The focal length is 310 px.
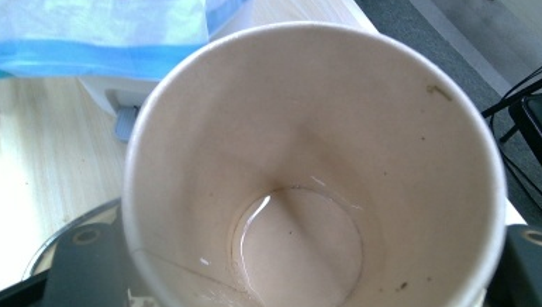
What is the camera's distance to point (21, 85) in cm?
32.8

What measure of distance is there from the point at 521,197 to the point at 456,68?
23.57 inches

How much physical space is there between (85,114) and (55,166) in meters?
0.064

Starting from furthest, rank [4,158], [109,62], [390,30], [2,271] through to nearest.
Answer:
[390,30] → [4,158] → [2,271] → [109,62]

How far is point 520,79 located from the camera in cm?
141.9

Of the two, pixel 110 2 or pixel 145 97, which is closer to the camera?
pixel 110 2

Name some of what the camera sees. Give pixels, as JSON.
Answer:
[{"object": "cup", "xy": [316, 159]}]

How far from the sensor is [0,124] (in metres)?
0.306

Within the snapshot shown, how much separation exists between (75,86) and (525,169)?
148.9 cm

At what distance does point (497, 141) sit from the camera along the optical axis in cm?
122.8

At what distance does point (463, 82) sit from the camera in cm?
135.0

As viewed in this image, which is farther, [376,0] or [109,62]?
[376,0]

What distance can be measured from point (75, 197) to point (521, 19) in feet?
5.210

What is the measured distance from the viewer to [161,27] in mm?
146

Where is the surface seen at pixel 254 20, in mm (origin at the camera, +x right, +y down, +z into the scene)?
(-24, -185, 424)

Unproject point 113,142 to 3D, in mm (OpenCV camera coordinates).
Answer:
(-168, -11, 318)

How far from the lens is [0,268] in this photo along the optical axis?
25.3cm

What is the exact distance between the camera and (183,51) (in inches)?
5.95
